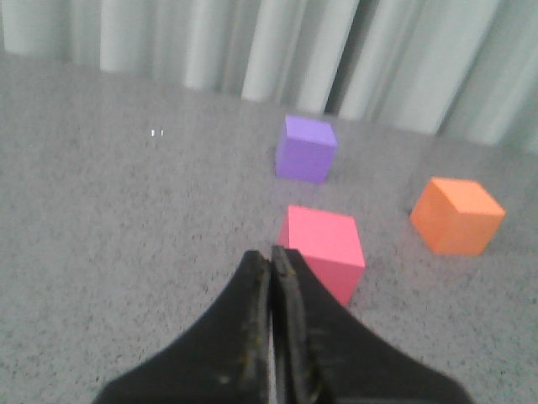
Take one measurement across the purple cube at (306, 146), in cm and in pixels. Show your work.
True span ≈ 7.5 cm
Edge pixels: (300, 179), (312, 120)
Apparent span = √((312 − 300)² + (179 − 120)²) = 60 px
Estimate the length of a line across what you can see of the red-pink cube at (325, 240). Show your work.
True span ≈ 8.2 cm
Edge pixels: (289, 205), (361, 275)
Apparent span = √((361 − 289)² + (275 − 205)²) = 100 px
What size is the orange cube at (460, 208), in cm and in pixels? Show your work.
True span ≈ 9.5 cm
Edge pixels: (435, 251), (477, 181)
Apparent span = √((477 − 435)² + (251 − 181)²) = 82 px
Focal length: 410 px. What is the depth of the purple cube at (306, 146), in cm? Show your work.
Depth = focal length × true span ÷ apparent span = 410 × 7.5 ÷ 60 = 51.2 cm
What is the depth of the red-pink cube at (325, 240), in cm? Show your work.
Depth = focal length × true span ÷ apparent span = 410 × 8.2 ÷ 100 = 33.6 cm
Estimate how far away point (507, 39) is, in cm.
68.7
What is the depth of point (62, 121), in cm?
49.7
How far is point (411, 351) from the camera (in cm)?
33.1
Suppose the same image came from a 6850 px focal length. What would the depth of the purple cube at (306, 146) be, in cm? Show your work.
Depth = focal length × true span ÷ apparent span = 6850 × 7.5 ÷ 60 = 856.2 cm
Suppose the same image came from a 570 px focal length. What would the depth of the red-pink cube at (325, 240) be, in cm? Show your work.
Depth = focal length × true span ÷ apparent span = 570 × 8.2 ÷ 100 = 46.7 cm
